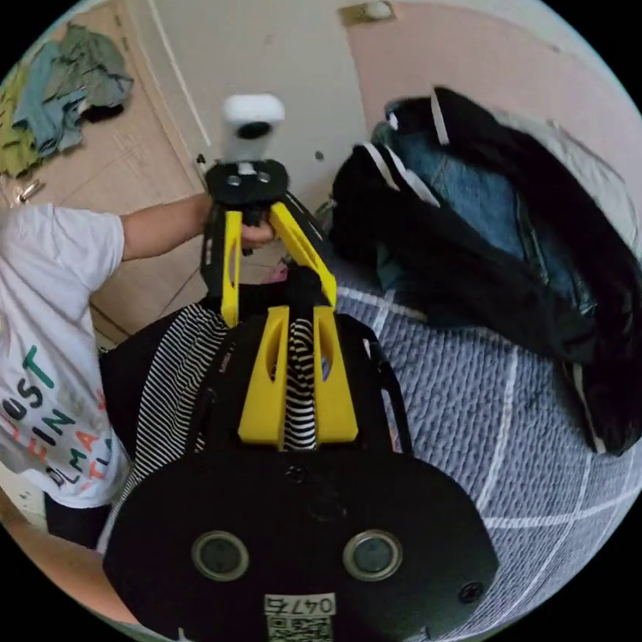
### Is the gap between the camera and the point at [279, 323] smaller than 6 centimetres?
nope

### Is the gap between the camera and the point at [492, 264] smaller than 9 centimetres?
nope

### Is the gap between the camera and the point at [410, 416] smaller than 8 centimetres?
nope

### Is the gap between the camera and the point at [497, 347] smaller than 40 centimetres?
yep

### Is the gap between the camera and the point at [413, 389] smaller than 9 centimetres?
nope

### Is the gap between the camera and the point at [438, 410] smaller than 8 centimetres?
nope

